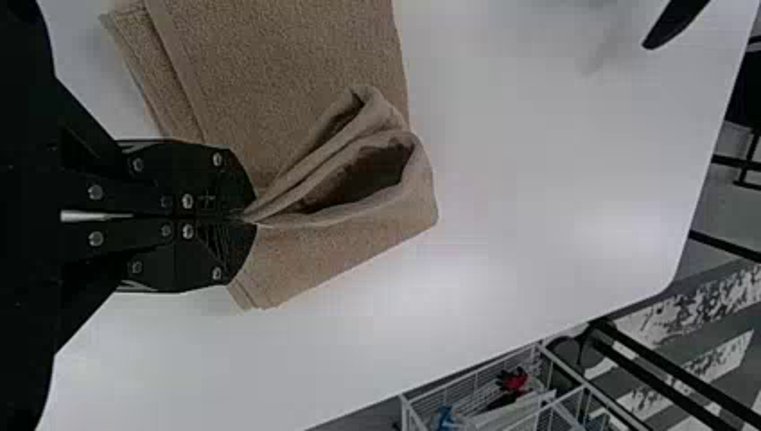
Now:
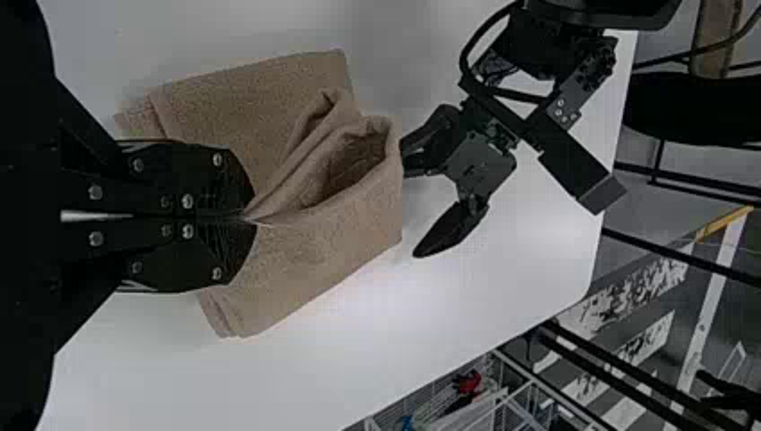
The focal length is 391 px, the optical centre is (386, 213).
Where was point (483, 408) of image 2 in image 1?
[527, 409]
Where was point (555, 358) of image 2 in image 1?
[610, 366]
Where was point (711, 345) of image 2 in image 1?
out of view
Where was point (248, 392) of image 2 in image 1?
[286, 341]
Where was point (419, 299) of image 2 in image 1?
[479, 261]
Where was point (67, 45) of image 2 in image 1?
out of view
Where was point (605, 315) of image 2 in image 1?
[670, 326]
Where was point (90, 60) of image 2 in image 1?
out of view
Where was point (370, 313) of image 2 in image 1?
[424, 270]
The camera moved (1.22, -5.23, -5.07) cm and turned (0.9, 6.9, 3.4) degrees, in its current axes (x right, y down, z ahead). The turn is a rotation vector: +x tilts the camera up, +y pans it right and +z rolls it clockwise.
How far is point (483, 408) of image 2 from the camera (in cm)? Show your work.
In image 1: (527, 409)
Lens distortion: small
Corrected for the turn = (527, 409) rotated by (-0.9, -6.9, -3.4) degrees = (488, 402)
Disparity in y = 402 - 408 = -6 px, too small to triangulate
Estimated depth: about 198.6 cm
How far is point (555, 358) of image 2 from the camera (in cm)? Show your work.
In image 1: (610, 366)
Lens distortion: small
Corrected for the turn = (610, 366) rotated by (-0.9, -6.9, -3.4) degrees = (560, 352)
Disparity in y = 352 - 358 = -6 px, too small to triangulate
Estimated depth: about 259.6 cm
